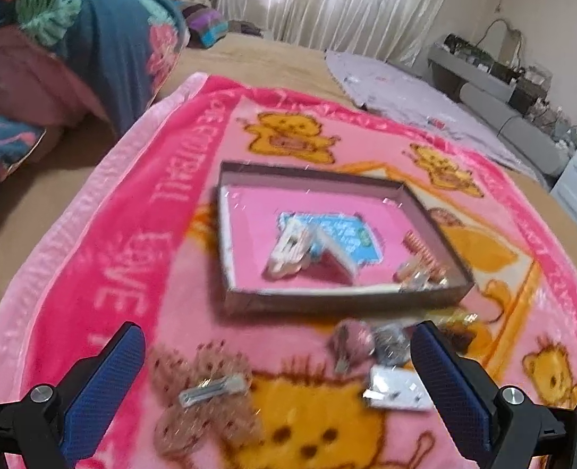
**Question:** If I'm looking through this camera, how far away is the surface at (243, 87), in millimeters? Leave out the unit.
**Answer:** 729

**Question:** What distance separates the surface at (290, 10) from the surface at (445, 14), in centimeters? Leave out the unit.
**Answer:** 146.9

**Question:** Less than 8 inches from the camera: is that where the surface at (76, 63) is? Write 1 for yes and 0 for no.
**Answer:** 0

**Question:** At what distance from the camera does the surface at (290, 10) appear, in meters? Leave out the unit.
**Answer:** 2.250

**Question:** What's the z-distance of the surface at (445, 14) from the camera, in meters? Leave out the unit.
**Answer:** 2.288

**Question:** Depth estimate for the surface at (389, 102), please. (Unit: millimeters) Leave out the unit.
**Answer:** 980

